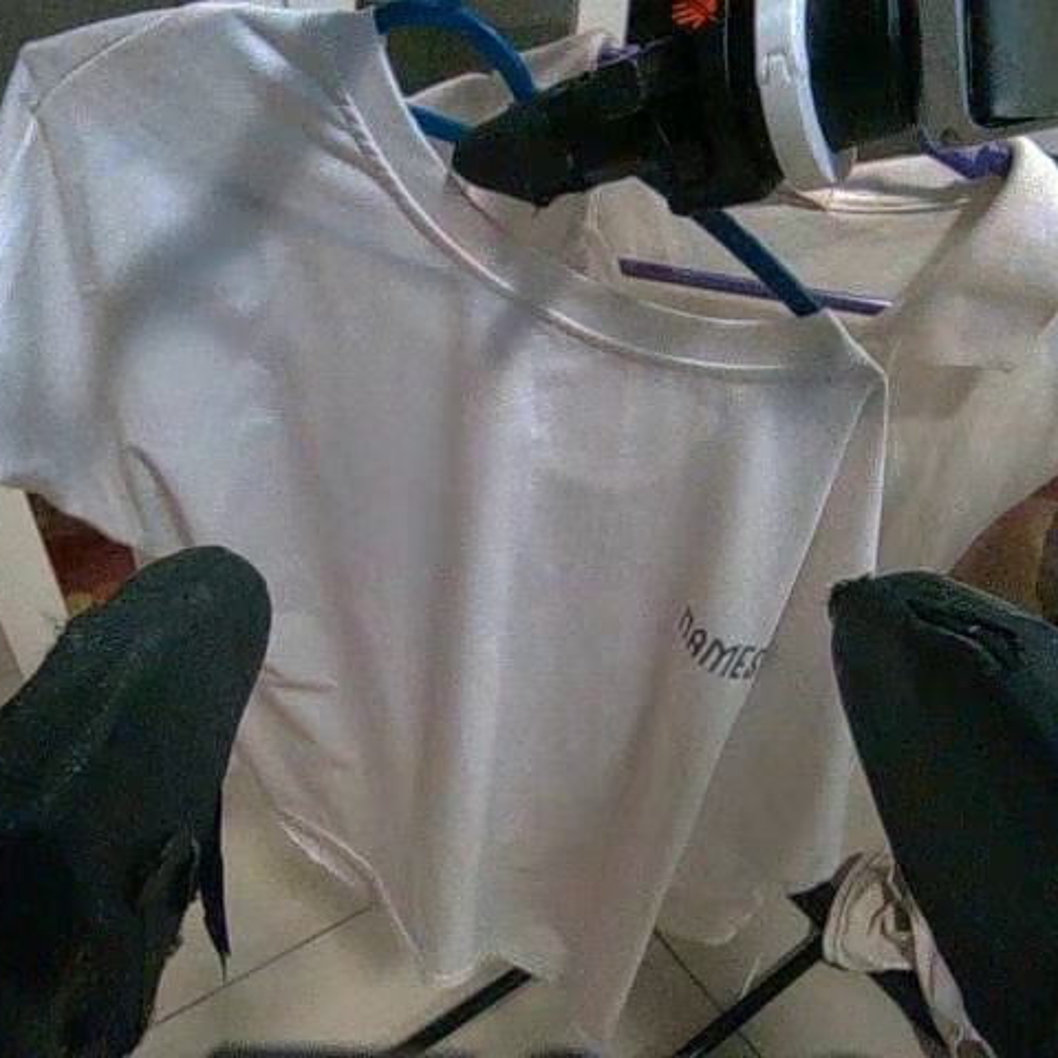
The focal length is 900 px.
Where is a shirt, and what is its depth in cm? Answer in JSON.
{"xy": [483, 574], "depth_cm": 38.4}
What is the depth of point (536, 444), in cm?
34.8
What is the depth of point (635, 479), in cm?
34.6
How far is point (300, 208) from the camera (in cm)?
33.5
